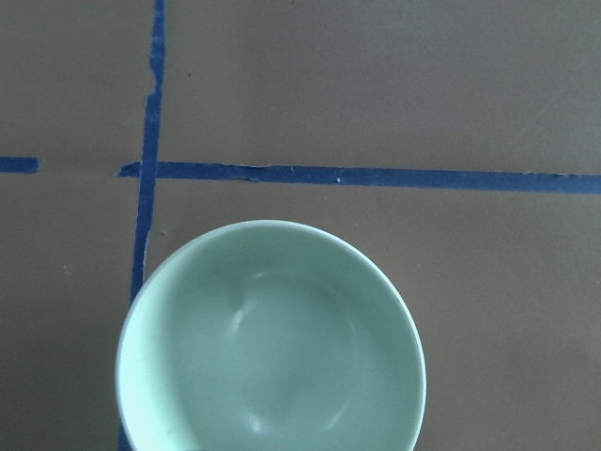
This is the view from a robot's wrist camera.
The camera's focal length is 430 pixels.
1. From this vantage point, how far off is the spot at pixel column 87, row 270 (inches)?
10.2 inches
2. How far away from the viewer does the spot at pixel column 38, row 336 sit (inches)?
10.3 inches
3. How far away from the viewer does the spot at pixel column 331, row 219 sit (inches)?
9.6 inches
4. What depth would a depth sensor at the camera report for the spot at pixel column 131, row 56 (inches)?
10.4 inches
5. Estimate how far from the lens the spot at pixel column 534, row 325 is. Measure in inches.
9.0 inches
